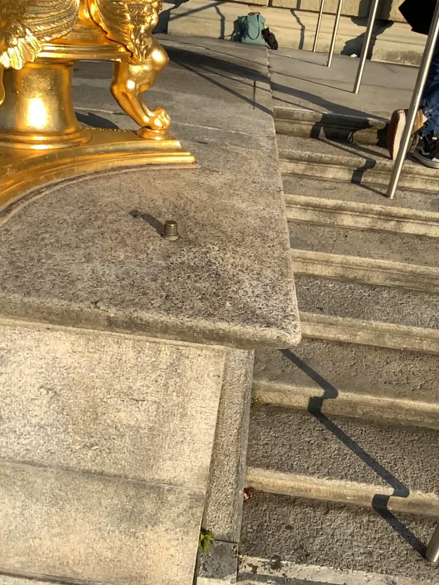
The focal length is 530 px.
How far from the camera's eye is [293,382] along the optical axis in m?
2.05

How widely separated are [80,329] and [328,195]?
1938 millimetres

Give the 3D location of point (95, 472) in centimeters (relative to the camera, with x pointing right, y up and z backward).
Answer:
(-29, -42, -126)

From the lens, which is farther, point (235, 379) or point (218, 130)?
point (218, 130)

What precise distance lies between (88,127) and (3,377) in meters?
0.81

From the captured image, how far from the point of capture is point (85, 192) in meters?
1.32

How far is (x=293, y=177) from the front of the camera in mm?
2805

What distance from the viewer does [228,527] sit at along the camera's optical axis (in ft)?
5.41

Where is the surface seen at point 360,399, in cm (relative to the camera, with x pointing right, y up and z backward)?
(53, -40, -201)

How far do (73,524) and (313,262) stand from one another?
1.50 m

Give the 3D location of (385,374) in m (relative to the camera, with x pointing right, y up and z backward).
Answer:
(0.65, -0.32, -2.10)

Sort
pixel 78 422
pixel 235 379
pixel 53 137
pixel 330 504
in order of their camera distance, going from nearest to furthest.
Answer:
pixel 78 422 → pixel 235 379 → pixel 53 137 → pixel 330 504

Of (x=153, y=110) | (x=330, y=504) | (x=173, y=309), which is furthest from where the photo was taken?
(x=330, y=504)

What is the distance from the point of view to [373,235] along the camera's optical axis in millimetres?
2563

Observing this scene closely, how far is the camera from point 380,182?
2812 mm

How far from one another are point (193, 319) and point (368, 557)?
3.96 ft

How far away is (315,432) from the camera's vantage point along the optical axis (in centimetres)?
196

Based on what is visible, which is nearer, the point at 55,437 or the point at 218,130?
the point at 55,437

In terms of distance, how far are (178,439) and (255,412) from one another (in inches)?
34.9

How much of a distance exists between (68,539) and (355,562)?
88 cm

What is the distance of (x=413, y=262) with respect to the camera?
2445mm

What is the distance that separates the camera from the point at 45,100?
4.47ft

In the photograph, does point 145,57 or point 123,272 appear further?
point 145,57
